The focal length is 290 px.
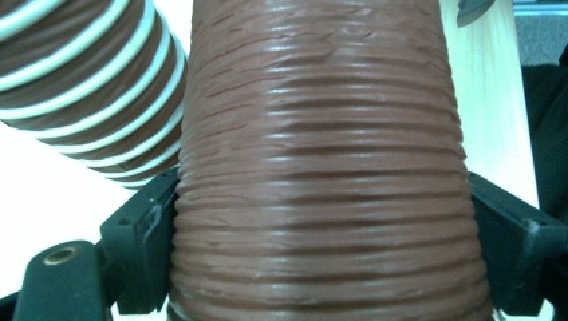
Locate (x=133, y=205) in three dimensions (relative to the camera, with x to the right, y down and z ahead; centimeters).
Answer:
(-3.7, 1.1, 7.1)

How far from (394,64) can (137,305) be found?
8.0cm

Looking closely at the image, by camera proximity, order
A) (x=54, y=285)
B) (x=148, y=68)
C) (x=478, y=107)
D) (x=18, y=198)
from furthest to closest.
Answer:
(x=18, y=198), (x=478, y=107), (x=148, y=68), (x=54, y=285)

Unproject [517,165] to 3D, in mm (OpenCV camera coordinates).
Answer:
(126, 2, 155)

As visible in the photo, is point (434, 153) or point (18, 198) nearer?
point (434, 153)

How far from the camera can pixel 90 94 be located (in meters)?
0.11

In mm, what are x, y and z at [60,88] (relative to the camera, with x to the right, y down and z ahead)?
(-81, -26, 105)

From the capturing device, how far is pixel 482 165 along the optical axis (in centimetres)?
15.9

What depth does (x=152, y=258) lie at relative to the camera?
0.07 metres

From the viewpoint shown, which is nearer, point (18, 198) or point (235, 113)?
point (235, 113)

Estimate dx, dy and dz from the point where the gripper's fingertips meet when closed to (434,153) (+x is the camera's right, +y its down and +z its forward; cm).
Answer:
(2.2, -0.9, -5.3)

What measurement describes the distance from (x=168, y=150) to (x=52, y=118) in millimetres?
53

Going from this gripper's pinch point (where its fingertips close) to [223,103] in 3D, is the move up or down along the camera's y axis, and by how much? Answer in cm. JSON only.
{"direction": "up", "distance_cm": 2.0}

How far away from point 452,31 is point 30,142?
32.3cm

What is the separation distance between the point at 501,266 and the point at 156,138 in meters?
0.14

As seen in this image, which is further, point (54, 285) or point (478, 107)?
point (478, 107)

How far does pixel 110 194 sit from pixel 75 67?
0.11 m

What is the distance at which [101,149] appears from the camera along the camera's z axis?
13.6cm

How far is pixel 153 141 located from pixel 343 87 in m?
0.12

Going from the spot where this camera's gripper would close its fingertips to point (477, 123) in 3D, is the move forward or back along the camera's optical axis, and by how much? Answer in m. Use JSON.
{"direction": "forward", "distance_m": 0.057}

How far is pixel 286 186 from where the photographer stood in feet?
0.18

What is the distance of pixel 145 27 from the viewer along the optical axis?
0.12m

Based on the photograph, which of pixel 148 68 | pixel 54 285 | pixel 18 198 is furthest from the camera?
pixel 18 198

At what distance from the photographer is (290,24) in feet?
0.19

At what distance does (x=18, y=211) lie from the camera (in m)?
0.20

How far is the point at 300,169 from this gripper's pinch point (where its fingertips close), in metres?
0.06

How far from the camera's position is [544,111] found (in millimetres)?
228
